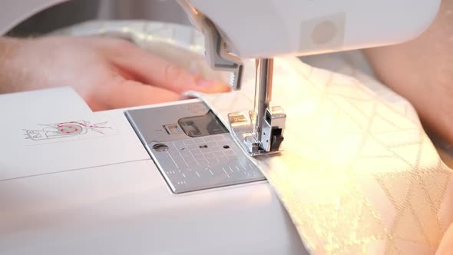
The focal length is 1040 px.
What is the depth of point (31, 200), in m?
0.52
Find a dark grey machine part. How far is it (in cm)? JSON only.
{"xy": [191, 147], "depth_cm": 57.2}
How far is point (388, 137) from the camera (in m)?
0.59
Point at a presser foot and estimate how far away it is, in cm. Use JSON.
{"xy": [266, 131], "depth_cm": 56.1}
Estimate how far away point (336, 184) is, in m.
0.55
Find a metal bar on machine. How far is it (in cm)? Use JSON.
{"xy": [263, 92], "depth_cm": 55.8}
